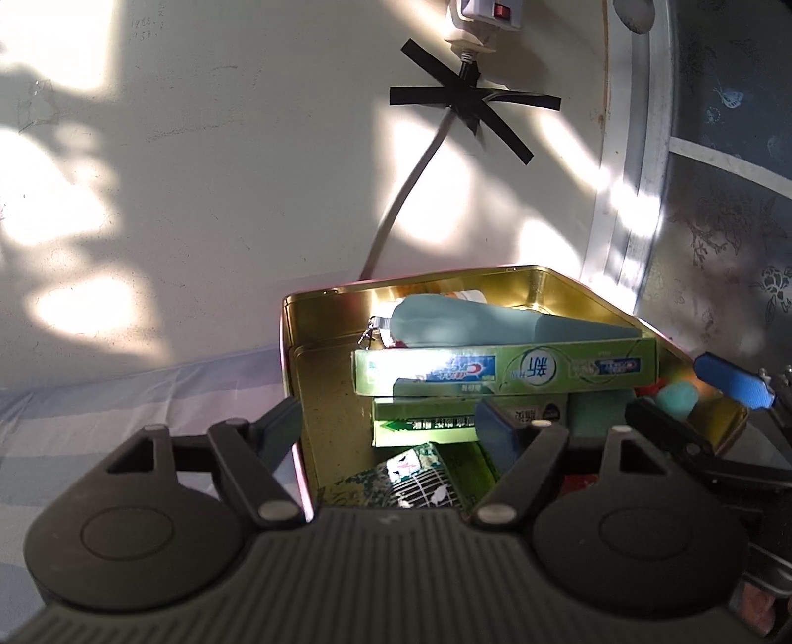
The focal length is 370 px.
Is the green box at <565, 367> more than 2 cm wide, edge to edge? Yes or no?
yes
